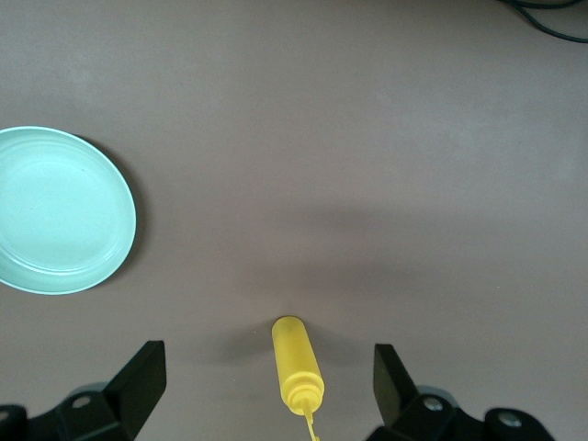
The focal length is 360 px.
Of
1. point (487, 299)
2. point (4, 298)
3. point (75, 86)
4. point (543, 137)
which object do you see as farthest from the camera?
point (487, 299)

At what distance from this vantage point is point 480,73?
0.468 metres

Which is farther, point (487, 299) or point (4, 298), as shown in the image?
point (487, 299)

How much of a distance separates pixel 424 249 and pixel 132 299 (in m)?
0.410

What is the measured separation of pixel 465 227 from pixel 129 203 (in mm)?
457

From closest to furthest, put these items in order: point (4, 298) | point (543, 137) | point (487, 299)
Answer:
point (4, 298), point (543, 137), point (487, 299)

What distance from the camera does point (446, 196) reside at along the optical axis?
500 mm

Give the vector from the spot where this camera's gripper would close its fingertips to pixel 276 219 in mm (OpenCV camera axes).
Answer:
(-16, -64, 310)

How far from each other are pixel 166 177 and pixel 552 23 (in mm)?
543

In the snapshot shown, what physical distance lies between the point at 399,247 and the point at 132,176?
367 mm

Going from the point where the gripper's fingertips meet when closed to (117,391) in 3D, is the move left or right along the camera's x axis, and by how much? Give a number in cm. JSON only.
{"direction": "left", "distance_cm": 4.7}

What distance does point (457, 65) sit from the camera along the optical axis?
0.462m

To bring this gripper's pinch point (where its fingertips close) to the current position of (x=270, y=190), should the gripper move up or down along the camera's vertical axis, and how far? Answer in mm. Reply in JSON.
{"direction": "up", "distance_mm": 101}

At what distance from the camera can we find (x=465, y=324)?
552 millimetres

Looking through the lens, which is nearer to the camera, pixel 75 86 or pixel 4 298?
pixel 75 86

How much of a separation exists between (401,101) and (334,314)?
1.008ft

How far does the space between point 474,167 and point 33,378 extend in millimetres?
673

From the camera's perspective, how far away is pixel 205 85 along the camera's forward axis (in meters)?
0.425

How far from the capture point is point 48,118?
1.348 feet

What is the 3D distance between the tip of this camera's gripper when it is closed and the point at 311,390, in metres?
0.235

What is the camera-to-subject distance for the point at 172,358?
49.9 cm

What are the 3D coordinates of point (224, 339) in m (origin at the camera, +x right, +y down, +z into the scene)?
(-0.102, 0.167, 0.503)

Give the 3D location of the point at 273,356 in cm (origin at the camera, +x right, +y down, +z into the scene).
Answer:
(-3.4, 19.6, 51.9)

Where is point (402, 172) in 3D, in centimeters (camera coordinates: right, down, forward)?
(14.5, -6.8, 48.3)

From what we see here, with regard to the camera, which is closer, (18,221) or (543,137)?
(18,221)

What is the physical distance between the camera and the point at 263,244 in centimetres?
47.9

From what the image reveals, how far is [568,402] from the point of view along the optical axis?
62.1 cm
